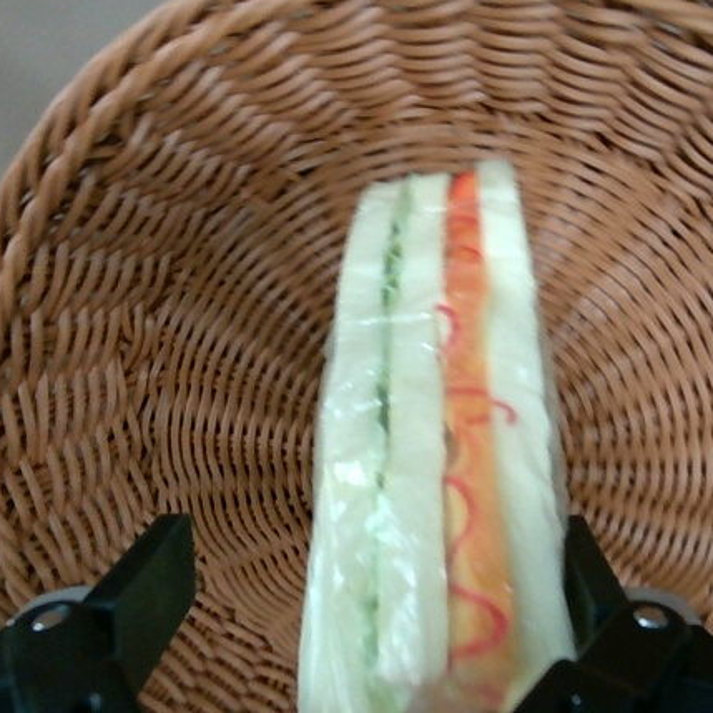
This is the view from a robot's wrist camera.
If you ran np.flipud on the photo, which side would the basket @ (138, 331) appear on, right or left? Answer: left
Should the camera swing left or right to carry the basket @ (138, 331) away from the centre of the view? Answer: right
